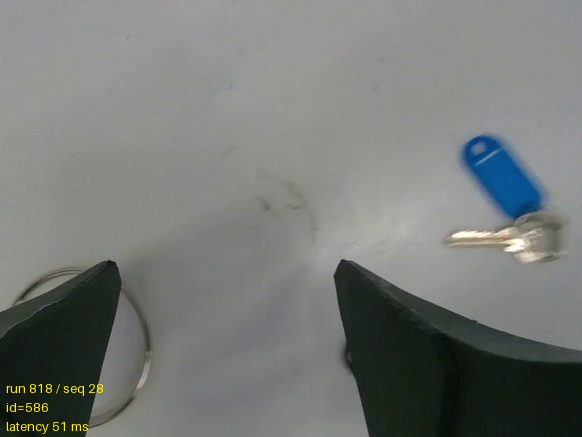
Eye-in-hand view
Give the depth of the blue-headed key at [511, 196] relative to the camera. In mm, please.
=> 192 mm.
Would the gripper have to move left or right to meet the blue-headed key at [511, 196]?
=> Right.
